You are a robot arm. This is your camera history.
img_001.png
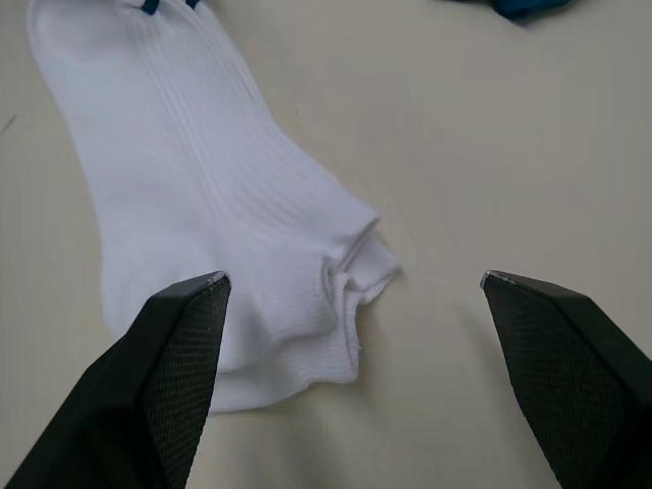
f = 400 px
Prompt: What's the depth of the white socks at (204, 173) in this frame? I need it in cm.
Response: The camera is 15.4 centimetres from the white socks at (204, 173).

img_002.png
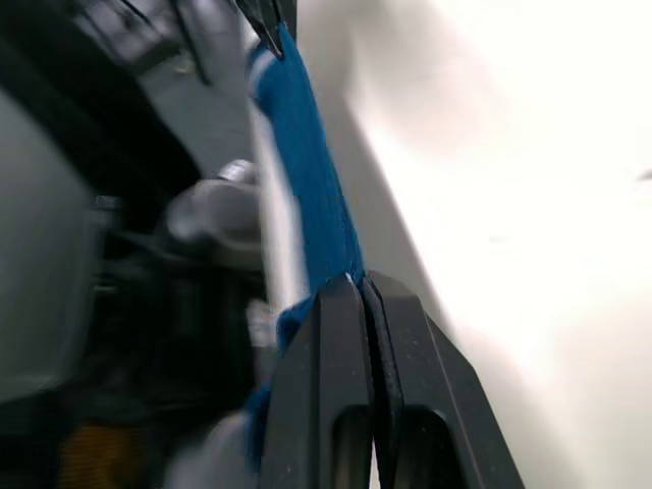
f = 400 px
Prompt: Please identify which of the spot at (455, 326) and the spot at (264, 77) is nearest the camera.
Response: Looks like the spot at (455, 326).

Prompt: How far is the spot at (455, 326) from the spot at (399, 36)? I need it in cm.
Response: Just about 17.3 centimetres.

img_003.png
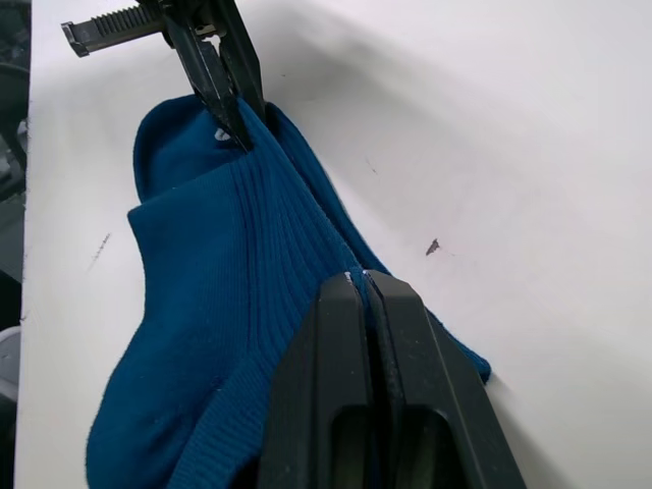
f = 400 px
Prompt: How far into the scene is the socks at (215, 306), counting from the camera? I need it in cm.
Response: The camera is 13.4 centimetres from the socks at (215, 306).

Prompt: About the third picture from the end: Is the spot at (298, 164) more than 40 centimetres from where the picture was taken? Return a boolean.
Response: false

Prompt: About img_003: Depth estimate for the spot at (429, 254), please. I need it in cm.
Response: 14.0 centimetres.

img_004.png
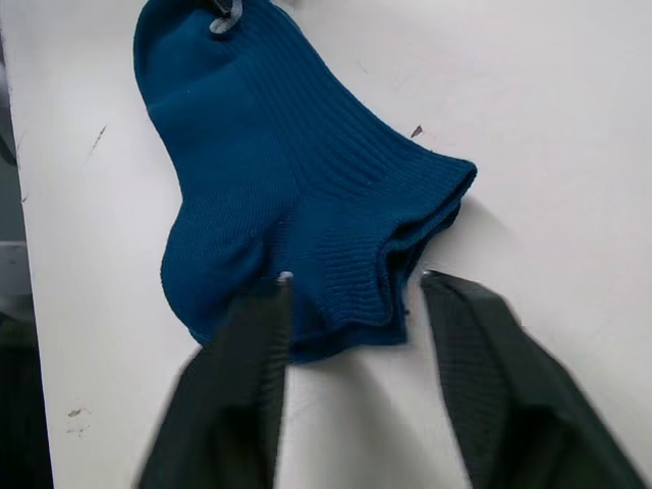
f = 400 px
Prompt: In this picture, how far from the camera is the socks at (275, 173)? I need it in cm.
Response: Approximately 14.6 centimetres.

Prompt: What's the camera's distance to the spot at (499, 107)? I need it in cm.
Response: The camera is 15.6 centimetres from the spot at (499, 107).

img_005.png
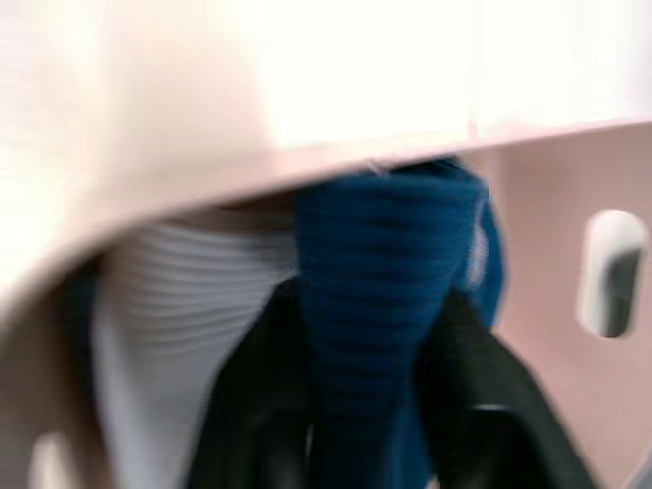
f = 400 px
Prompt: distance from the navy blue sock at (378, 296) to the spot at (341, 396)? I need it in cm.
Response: Looks like 1.8 centimetres.

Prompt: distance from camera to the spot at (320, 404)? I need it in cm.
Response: It's 6.4 centimetres away.

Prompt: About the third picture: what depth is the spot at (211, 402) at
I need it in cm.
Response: About 11.5 centimetres from the camera.

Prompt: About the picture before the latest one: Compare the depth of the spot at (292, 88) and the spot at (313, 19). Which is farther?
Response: It's the spot at (313, 19).

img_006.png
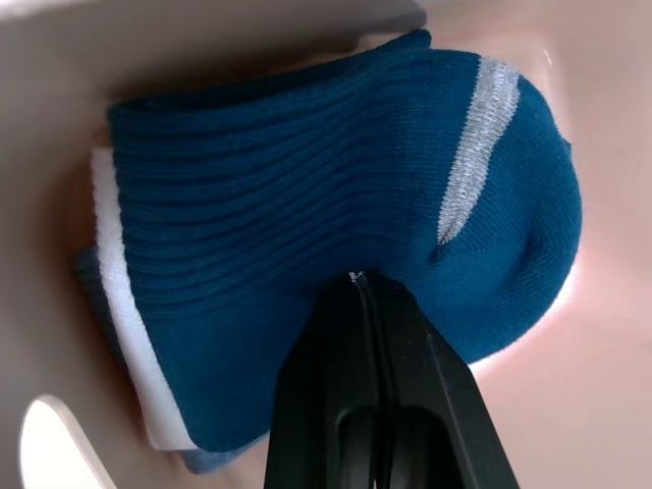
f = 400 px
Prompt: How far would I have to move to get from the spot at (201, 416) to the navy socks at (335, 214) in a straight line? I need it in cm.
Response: The distance is about 5.9 centimetres.

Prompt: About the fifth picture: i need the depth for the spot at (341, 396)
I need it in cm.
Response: Roughly 6.4 centimetres from the viewpoint.

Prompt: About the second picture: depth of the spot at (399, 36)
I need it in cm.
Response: It's about 23.4 centimetres away.

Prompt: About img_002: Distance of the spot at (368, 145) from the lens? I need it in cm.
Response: It's 21.6 centimetres away.

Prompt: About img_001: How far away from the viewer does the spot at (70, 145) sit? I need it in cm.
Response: 17.1 centimetres or so.

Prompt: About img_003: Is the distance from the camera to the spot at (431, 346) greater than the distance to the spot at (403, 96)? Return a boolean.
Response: false

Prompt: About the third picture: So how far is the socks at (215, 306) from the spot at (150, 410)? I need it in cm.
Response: It comes to 3.6 centimetres.

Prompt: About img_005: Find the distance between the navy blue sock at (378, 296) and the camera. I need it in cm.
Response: 5.9 centimetres or so.

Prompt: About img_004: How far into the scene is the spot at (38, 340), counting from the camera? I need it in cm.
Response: Estimated at 15.0 centimetres.

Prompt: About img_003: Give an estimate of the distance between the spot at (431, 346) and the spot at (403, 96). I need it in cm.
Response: Approximately 15.2 centimetres.

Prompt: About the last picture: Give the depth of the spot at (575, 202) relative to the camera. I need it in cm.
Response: 10.0 centimetres from the camera.

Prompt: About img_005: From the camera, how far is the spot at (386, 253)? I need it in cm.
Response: 5.7 centimetres from the camera.

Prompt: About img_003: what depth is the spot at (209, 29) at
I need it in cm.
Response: About 18.3 centimetres from the camera.

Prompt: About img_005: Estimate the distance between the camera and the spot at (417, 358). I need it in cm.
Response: Estimated at 6.5 centimetres.

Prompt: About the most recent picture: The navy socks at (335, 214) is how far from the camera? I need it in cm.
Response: 8.8 centimetres or so.

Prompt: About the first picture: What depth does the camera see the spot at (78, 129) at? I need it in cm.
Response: Its depth is about 17.1 centimetres.

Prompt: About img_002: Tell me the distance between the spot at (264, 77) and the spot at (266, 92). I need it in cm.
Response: I'd say 0.7 centimetres.

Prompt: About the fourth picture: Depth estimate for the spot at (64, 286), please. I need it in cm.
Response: Estimated at 16.0 centimetres.

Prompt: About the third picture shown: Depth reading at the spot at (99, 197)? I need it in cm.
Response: Estimated at 21.4 centimetres.

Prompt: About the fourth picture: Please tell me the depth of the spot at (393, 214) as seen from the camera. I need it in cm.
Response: Maybe 11.8 centimetres.

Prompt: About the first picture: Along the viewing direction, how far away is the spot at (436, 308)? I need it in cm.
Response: That's 12.6 centimetres.

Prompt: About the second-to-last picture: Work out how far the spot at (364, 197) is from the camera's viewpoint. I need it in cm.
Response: I'd say 5.7 centimetres.

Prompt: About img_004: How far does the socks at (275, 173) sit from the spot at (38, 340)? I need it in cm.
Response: Roughly 11.0 centimetres.

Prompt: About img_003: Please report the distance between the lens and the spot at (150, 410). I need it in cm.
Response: 11.5 centimetres.

